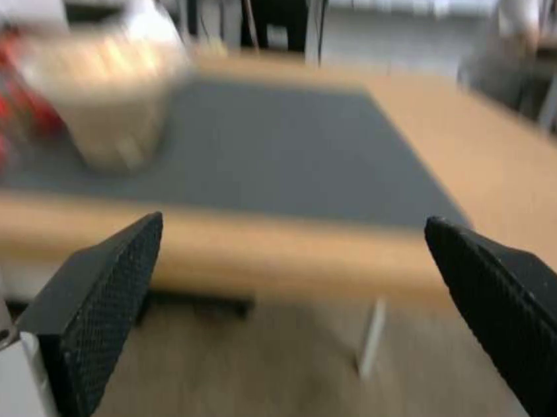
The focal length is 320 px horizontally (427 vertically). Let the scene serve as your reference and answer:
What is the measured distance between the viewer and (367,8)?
2.414 meters

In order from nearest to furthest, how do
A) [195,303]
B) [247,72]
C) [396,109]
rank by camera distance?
1. [396,109]
2. [247,72]
3. [195,303]

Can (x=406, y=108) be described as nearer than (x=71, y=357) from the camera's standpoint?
No

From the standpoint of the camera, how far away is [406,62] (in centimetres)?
280.4

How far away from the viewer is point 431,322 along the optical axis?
1.290 m

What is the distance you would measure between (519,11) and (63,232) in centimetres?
189.3

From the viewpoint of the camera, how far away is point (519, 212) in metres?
0.301

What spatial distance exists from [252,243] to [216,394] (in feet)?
2.835

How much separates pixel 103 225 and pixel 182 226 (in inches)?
2.34

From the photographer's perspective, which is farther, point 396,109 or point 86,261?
point 396,109

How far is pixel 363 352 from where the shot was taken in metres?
1.034

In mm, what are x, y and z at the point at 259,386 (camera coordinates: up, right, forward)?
(-424, -63, 1009)

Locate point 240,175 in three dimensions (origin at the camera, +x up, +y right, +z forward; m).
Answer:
(0.024, -0.038, 0.314)

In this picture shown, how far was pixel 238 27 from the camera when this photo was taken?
254.7 centimetres

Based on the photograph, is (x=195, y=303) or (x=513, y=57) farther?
(x=513, y=57)

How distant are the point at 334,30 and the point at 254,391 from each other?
93.59 inches

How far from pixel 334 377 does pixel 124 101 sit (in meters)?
1.002

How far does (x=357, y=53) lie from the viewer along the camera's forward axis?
2.783m

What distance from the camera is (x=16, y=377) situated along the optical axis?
6.1 centimetres

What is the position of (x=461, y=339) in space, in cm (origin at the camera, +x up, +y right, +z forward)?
(-37.4, 69.2, 123.6)

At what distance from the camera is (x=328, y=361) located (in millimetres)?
1107

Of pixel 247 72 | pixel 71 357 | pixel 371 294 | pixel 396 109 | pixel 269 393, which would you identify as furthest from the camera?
pixel 269 393

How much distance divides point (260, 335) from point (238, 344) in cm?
8.7
